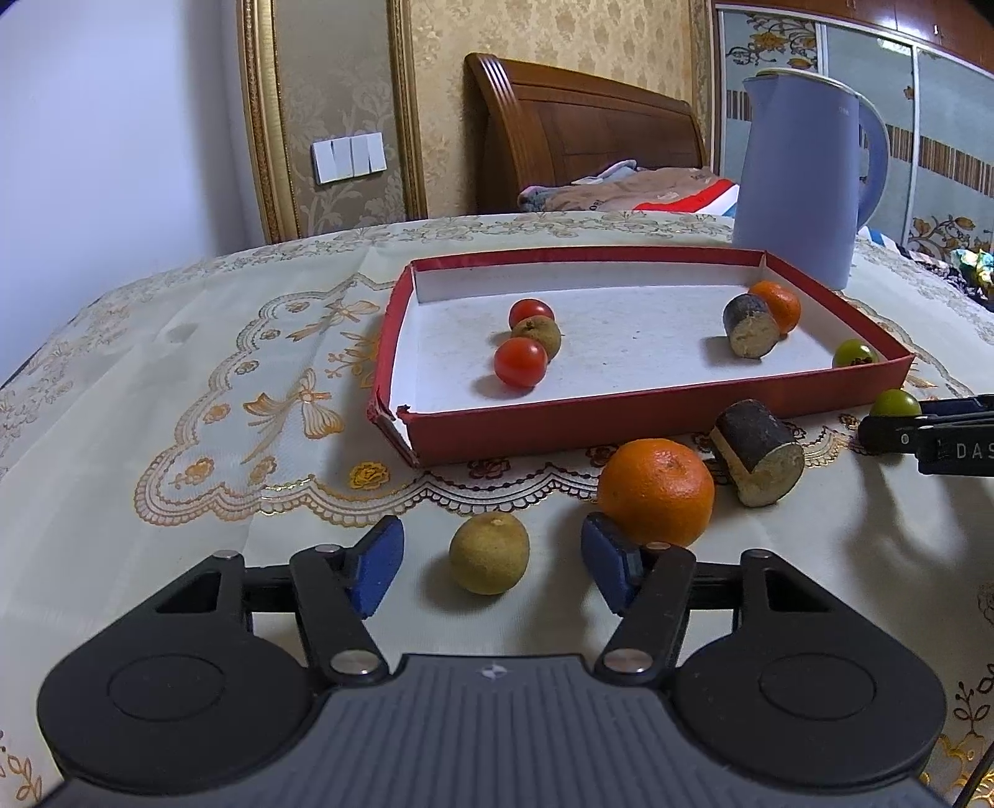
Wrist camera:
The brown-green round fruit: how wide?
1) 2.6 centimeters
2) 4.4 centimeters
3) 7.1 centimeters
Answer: 1
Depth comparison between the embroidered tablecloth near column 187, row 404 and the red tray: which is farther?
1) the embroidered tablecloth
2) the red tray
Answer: 1
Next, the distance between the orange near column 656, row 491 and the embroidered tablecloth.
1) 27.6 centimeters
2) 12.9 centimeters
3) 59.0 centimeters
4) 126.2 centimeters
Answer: 1
